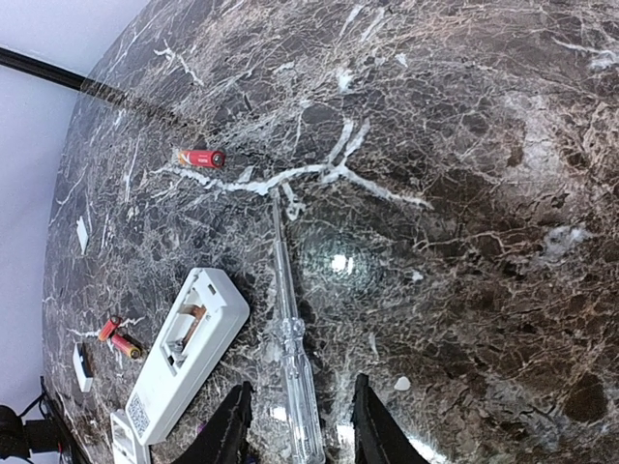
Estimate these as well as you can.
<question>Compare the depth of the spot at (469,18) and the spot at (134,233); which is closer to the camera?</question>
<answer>The spot at (469,18).</answer>
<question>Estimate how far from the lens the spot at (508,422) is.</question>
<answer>8.5 centimeters.</answer>
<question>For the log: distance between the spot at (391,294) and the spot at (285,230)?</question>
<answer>6.1 centimeters.</answer>
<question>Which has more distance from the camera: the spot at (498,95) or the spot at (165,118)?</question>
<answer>The spot at (165,118).</answer>
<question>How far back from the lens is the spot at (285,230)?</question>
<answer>15.8 centimeters.</answer>
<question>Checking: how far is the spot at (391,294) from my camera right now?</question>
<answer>12.2 centimeters.</answer>
